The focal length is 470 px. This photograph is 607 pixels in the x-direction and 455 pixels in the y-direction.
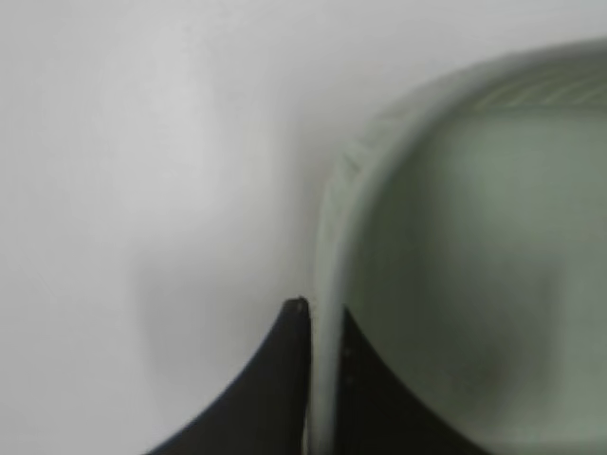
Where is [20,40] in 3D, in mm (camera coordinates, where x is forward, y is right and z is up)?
(144, -87, 53)

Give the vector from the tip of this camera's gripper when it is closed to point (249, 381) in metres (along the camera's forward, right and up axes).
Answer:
(-0.040, -0.011, 0.003)

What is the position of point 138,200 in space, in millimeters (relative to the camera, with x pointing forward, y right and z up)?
(158, -55, 4)

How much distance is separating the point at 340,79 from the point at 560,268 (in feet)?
0.337

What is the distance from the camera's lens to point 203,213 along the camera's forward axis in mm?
161

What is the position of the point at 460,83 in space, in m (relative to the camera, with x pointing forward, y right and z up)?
(0.158, 0.053, 0.043)

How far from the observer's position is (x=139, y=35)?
147 mm

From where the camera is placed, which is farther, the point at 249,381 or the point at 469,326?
the point at 469,326

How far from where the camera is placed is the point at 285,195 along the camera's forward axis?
0.162 metres

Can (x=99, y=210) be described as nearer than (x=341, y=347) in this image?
No

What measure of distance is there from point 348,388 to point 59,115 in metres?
0.125

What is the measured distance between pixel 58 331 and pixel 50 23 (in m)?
0.103

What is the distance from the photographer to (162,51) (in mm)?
149

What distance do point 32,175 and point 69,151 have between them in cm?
1.5

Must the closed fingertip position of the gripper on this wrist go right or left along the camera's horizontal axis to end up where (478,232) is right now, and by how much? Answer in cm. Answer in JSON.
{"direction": "right", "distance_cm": 5.9}

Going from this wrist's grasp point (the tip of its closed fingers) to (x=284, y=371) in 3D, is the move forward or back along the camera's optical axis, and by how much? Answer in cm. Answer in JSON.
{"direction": "back", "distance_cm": 3.7}

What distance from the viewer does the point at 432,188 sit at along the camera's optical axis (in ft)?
0.525

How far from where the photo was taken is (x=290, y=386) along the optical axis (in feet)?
0.262

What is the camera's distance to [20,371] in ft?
0.556

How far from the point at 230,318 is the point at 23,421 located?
0.285 feet

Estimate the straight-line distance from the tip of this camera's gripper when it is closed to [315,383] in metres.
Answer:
0.012

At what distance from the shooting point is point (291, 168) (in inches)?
6.29

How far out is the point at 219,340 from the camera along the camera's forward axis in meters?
0.174

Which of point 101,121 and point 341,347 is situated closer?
point 341,347

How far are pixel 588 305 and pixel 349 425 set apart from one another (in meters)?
0.142
